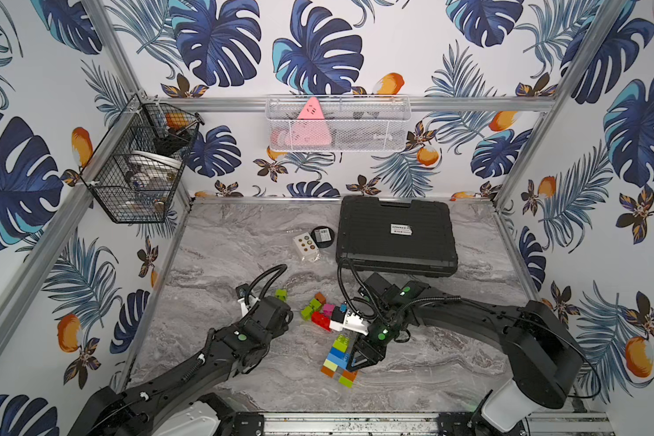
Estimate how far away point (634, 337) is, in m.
0.711
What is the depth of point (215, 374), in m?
0.546
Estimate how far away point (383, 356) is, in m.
0.709
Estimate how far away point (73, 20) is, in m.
0.726
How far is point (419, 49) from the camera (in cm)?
85.9
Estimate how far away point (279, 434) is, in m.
0.774
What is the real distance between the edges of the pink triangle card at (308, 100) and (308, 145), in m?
0.120
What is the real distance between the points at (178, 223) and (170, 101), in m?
0.455
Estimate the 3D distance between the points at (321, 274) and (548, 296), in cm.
69.5
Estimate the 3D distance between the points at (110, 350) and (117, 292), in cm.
14.9
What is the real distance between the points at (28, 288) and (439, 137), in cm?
110.0
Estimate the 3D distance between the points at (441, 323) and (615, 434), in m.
0.589
